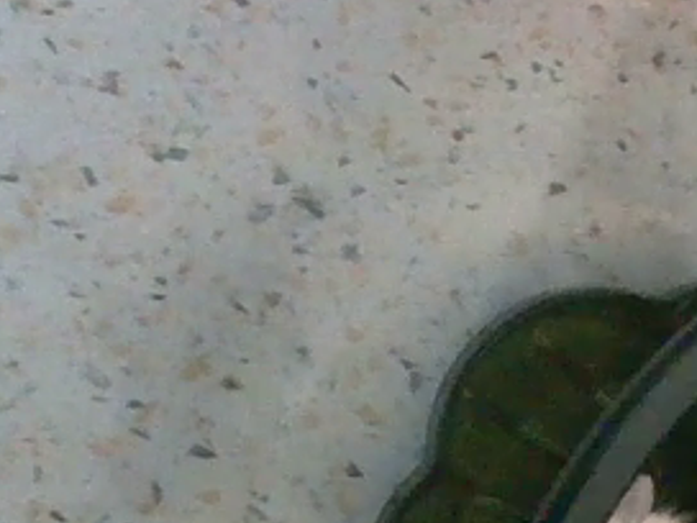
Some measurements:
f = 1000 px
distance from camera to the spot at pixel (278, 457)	15.3 centimeters
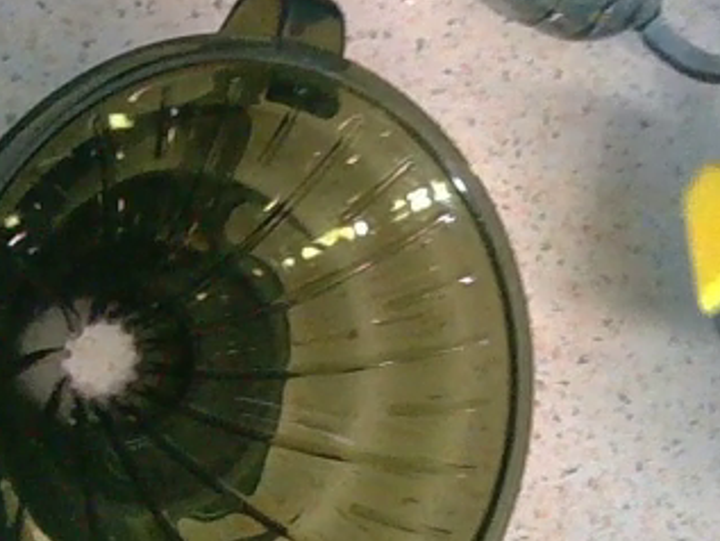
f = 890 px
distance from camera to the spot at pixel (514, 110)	28.1 centimeters
